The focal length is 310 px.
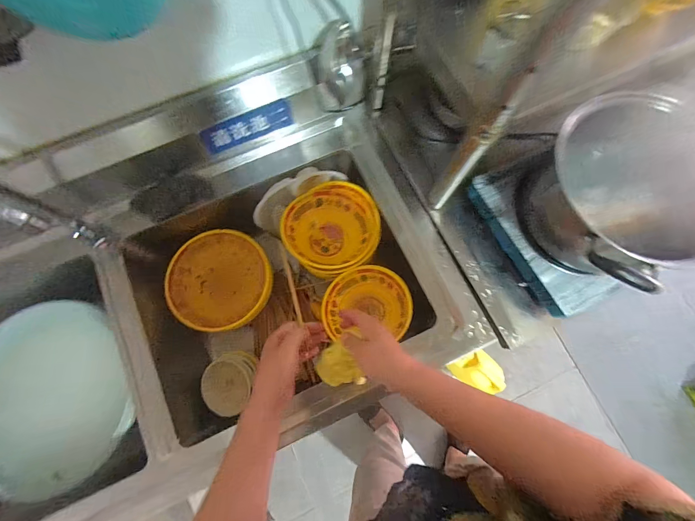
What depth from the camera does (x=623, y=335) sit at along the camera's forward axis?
1.260 meters

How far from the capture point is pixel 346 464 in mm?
1245

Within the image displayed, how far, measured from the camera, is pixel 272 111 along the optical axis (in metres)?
0.589

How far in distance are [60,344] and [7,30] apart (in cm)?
74.3

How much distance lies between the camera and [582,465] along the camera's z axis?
0.275 m

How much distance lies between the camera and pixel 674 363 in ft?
4.033

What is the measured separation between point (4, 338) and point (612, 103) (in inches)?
47.68

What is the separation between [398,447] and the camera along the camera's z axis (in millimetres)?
1019

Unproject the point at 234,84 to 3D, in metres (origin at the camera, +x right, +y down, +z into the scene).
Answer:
(-0.197, -0.308, 0.534)

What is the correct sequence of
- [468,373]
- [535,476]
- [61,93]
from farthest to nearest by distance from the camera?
[468,373]
[61,93]
[535,476]

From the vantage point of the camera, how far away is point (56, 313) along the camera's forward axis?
77.1 cm

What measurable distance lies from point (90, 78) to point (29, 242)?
1.160 feet

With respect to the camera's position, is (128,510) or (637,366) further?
(637,366)

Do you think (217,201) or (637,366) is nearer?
(217,201)

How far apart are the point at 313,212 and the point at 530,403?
3.847 feet

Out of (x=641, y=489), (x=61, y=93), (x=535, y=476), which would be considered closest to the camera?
(x=641, y=489)

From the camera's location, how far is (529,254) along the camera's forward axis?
0.511 metres

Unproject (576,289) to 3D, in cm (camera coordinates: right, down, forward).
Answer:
(37.4, 4.8, 49.8)

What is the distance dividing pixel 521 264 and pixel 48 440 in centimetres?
115.6

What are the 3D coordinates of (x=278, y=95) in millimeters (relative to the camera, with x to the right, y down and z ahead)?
(-128, -309, 570)

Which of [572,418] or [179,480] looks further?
[572,418]

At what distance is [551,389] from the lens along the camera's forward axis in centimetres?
122.3

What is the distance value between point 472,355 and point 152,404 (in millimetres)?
923
